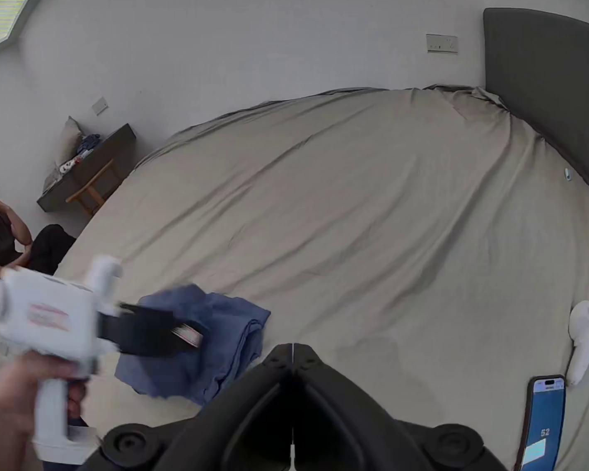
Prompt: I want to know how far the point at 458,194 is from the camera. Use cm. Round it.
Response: 40 centimetres

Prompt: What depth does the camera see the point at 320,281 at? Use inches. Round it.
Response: 14 inches

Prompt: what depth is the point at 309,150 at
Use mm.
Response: 663 millimetres

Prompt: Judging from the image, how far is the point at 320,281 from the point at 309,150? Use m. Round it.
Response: 0.44 metres

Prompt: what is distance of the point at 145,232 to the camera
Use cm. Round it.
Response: 59 centimetres

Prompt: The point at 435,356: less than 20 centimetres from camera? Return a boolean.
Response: false

